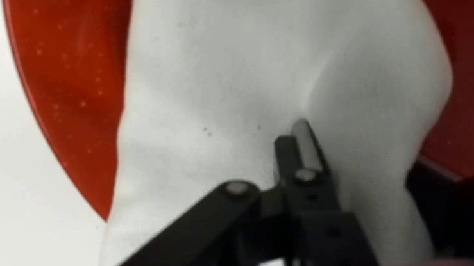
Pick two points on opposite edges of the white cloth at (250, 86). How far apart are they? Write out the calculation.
Actual size ≈ 10.7 cm
Edge pixels: (126, 72), (441, 109)
Size in pixels = √((441 − 126)² + (109 − 72)²) = 317 px
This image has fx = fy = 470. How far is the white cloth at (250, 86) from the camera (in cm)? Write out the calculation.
Depth = focal length × actual size ÷ size in pixels = 470 × 10.7 ÷ 317 = 15.9 cm
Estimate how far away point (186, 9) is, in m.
0.16
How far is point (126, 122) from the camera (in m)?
0.17
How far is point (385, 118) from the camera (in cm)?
14.1
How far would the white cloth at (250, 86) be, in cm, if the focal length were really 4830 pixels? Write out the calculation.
Depth = focal length × actual size ÷ size in pixels = 4830 × 10.7 ÷ 317 = 163.0 cm
